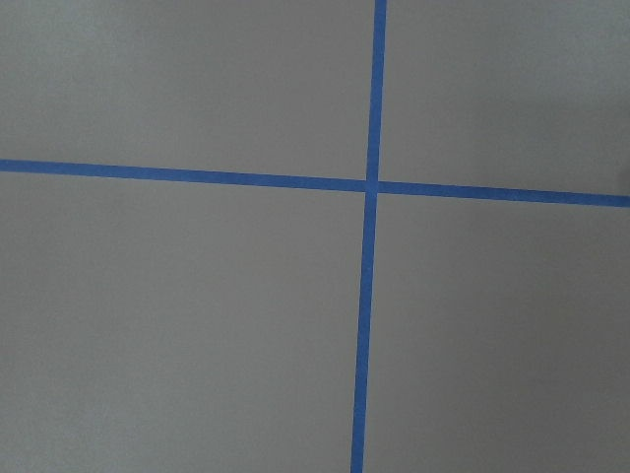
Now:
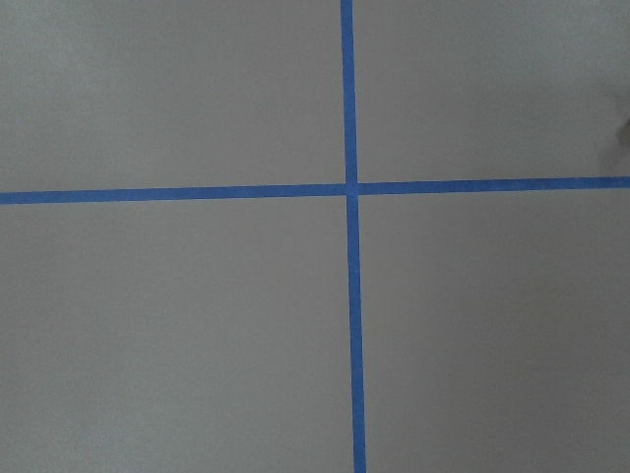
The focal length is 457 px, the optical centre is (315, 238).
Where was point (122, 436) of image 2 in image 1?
[118, 416]
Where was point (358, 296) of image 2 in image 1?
[369, 293]
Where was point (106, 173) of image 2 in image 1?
[126, 150]
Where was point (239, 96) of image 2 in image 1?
[267, 84]
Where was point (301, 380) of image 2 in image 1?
[305, 374]
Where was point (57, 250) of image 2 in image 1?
[69, 223]
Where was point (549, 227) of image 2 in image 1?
[563, 240]
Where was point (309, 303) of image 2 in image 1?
[319, 296]
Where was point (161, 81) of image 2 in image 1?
[190, 62]
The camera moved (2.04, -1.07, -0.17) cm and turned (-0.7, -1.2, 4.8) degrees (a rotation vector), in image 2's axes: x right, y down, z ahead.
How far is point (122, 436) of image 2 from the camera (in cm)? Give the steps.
In image 1: (118, 416)
Lens distortion: small
Corrected for the turn = (118, 416) rotated by (0.7, 1.2, -4.8) degrees = (145, 423)
Disparity in x = 145 - 122 = 23 px
Pixels from centre = 145 - 315 = -170 px
Depth = (focal length × move right - pixels from centre × move ahead) / disparity = (457 × 2.04 - (-170) × (-0.17)) / 23 = (932.28 - 28.9) / 23 = 903.38 / 23 = 39.3 cm
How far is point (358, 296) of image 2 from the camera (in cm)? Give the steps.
In image 1: (369, 293)
Lens distortion: small
Corrected for the turn = (369, 293) rotated by (0.7, 1.2, -4.8) degrees = (383, 282)
Disparity in x = 383 - 358 = 25 px
Pixels from centre = 383 - 315 = 68 px
Depth = (focal length × move right - pixels from centre × move ahead) / disparity = (457 × 2.04 - 68 × (-0.17)) / 25 = (932.28 - (-11.56)) / 25 = 943.84 / 25 = 37.8 cm
